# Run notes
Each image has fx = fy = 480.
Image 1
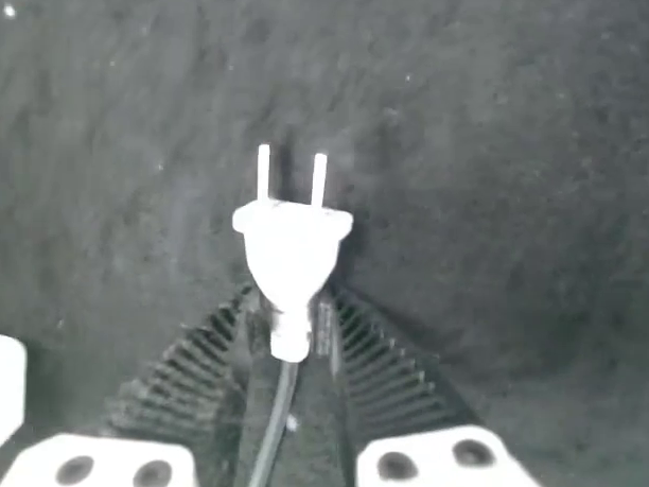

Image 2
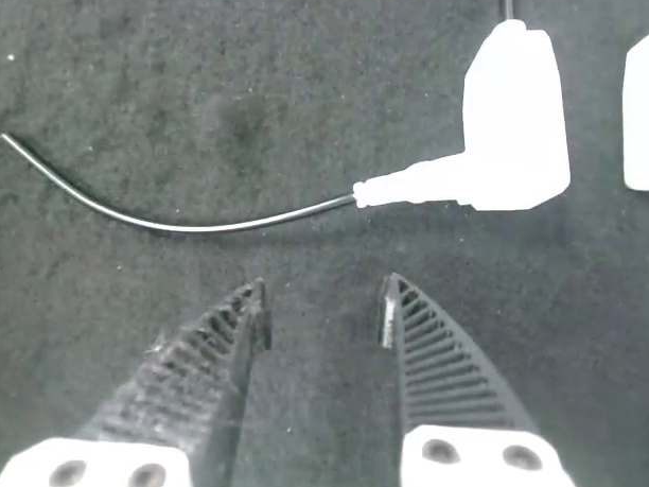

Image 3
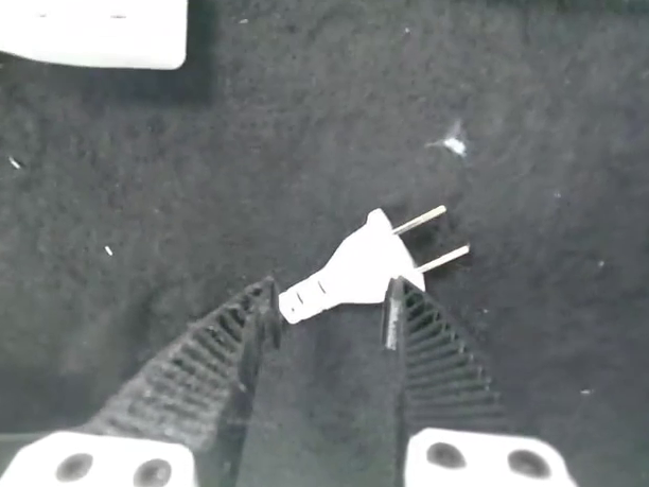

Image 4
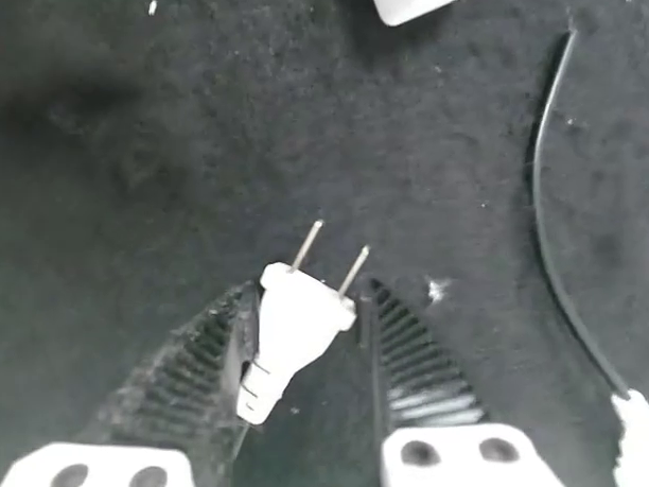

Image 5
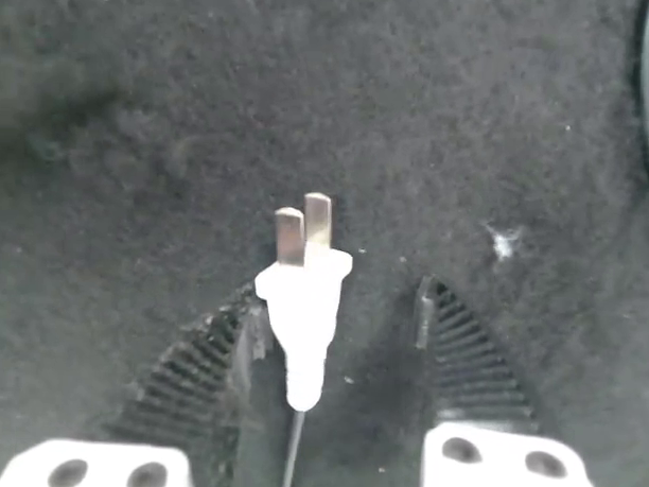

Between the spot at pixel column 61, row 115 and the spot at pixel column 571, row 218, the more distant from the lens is the spot at pixel column 571, row 218.
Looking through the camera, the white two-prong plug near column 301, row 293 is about 4.3 inches away.
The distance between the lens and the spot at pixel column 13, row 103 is 3.9 inches.
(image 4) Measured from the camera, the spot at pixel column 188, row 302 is 4.7 inches away.
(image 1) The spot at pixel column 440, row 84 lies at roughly 3.9 inches from the camera.
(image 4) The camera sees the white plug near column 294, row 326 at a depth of 4.6 inches.
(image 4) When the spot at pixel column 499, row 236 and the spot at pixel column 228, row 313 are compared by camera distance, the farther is the spot at pixel column 499, row 236.
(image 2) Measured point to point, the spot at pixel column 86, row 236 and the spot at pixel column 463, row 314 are 5.0 inches apart.
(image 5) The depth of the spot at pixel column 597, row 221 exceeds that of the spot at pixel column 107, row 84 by 0.9 inches.
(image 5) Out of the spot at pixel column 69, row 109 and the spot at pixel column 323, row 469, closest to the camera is the spot at pixel column 69, row 109.
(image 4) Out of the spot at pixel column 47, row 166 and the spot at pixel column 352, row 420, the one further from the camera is the spot at pixel column 352, row 420.
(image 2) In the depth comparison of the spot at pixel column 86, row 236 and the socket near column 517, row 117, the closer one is the socket near column 517, row 117.
